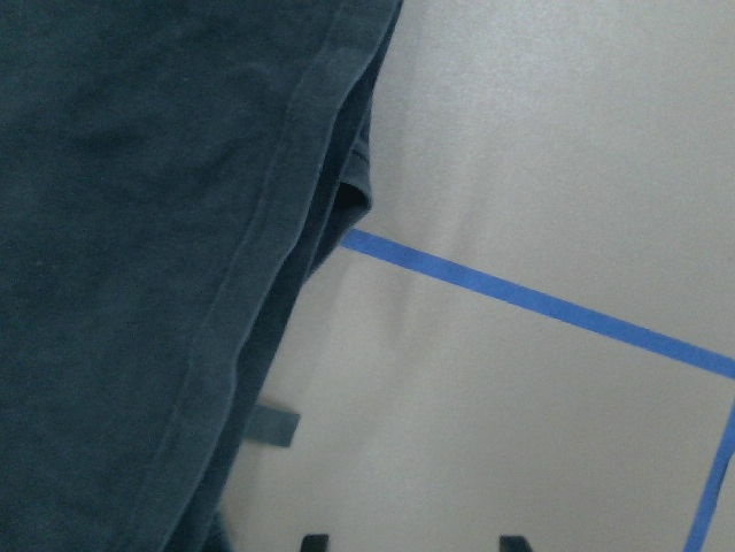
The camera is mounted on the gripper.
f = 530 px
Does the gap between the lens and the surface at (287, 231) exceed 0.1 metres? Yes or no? Yes
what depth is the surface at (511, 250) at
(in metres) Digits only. 0.248
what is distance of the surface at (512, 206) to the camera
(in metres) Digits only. 0.247
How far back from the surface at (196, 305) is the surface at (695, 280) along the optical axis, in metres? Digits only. 0.041
